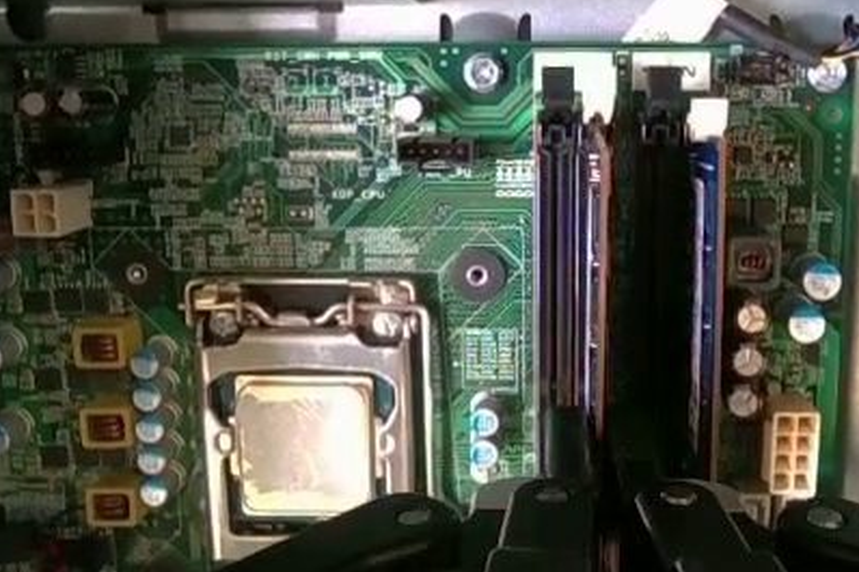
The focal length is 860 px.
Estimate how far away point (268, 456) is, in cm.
18.7
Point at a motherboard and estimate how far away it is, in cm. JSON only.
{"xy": [193, 301], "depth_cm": 18.4}
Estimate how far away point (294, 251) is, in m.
0.186
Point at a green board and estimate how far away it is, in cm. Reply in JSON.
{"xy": [236, 160], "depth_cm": 18.3}
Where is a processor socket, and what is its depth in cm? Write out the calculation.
Location: (311, 365)
Edge pixels: (200, 422), (430, 398)
Span in the image = √((430 - 200)² + (422 - 398)²) = 231 px
Actual span ≈ 5.0 cm
Depth = focal length × actual span / span in the image = 860 × 5.0 / 231 = 18.6 cm
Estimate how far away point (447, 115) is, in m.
0.181
